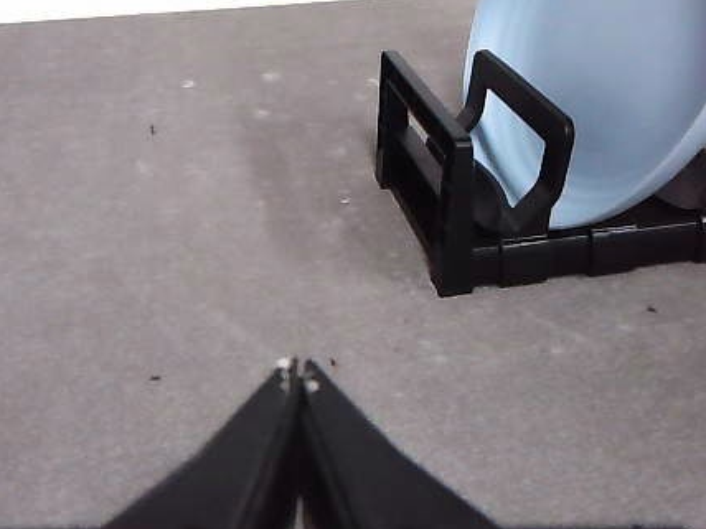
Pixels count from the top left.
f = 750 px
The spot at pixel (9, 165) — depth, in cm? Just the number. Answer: 44.9
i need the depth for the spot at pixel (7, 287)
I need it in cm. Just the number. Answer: 34.7
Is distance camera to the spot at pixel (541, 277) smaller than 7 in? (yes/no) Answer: No.
